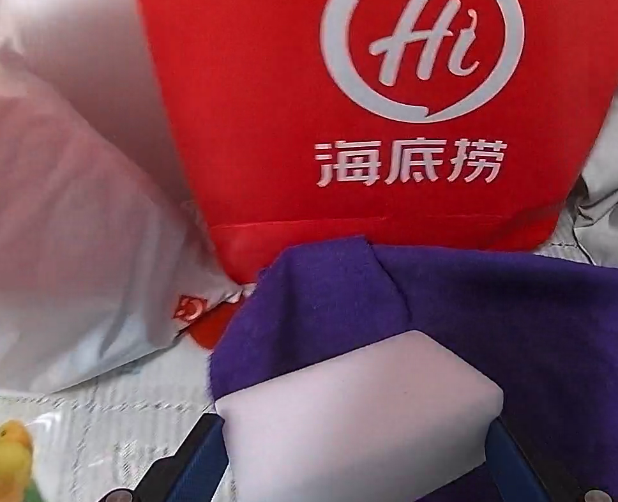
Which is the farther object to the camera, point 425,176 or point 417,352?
point 425,176

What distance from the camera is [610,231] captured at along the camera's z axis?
0.226m

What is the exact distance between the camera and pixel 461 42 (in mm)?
139

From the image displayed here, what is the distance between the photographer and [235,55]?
0.145 metres

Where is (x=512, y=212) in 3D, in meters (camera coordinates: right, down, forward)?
(0.120, -0.027, 0.213)

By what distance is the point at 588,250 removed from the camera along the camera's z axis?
254mm

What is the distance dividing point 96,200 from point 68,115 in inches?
1.81

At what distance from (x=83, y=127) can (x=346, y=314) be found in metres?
0.171

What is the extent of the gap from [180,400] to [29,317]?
9.9 cm

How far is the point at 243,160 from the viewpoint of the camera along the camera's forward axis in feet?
0.611

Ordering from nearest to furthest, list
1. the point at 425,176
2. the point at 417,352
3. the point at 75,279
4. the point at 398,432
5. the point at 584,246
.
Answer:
the point at 398,432 < the point at 417,352 < the point at 75,279 < the point at 425,176 < the point at 584,246

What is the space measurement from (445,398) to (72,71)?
0.271 meters

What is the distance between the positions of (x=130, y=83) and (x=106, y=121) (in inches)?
1.03

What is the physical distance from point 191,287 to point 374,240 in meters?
0.118

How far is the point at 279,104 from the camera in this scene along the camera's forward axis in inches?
6.44

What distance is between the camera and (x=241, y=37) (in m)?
0.139

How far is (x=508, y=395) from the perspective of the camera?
186mm

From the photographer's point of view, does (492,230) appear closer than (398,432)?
No

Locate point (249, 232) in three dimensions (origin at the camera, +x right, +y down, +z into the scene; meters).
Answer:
(-0.034, -0.011, 0.223)

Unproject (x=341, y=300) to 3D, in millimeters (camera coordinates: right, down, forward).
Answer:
(18, 27, 211)

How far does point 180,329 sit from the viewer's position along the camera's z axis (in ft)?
0.755

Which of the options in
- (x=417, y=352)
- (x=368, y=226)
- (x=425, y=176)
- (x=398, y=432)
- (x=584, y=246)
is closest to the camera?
(x=398, y=432)

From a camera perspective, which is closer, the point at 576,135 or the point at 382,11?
the point at 382,11
